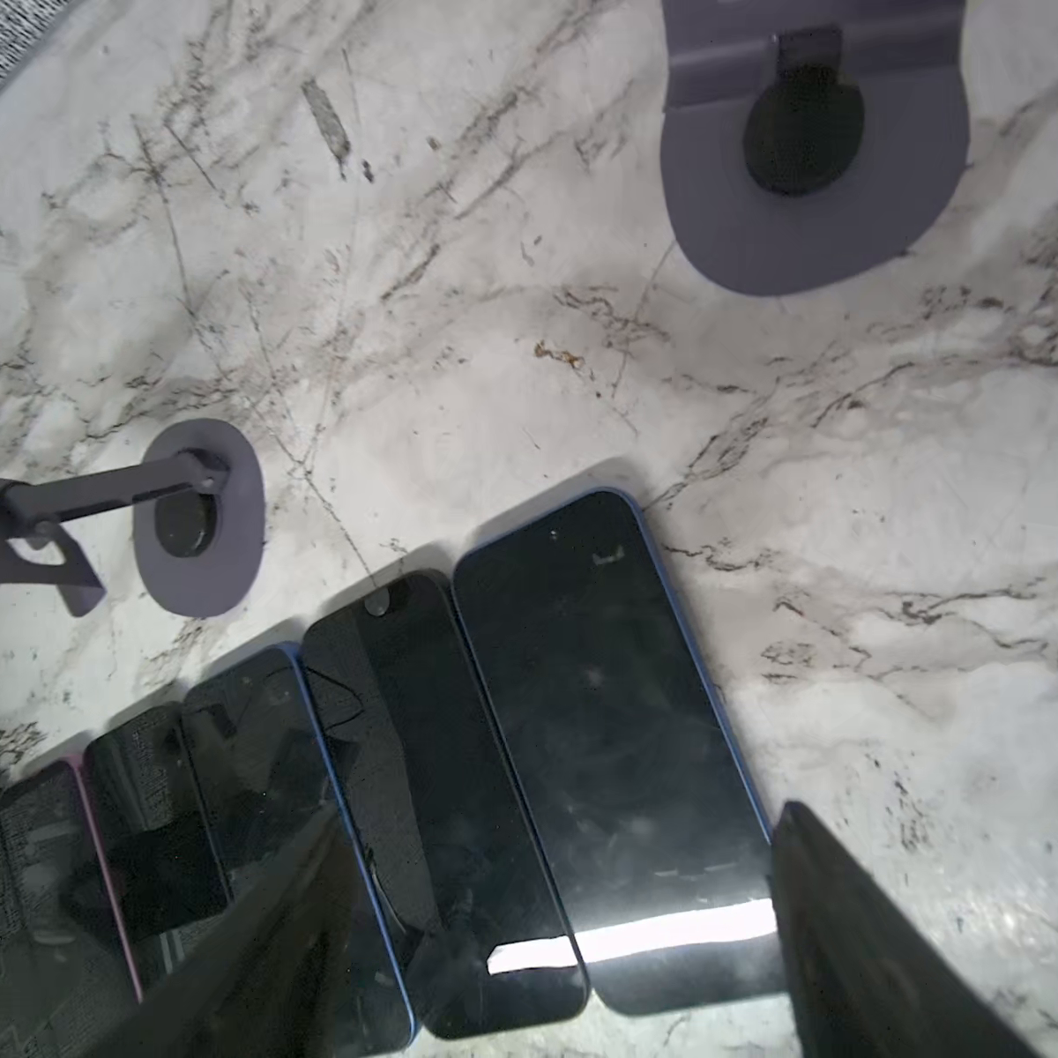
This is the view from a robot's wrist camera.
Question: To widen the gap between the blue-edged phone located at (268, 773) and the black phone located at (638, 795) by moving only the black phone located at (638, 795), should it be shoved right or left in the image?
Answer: Right

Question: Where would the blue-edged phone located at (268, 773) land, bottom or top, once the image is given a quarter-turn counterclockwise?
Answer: Bottom

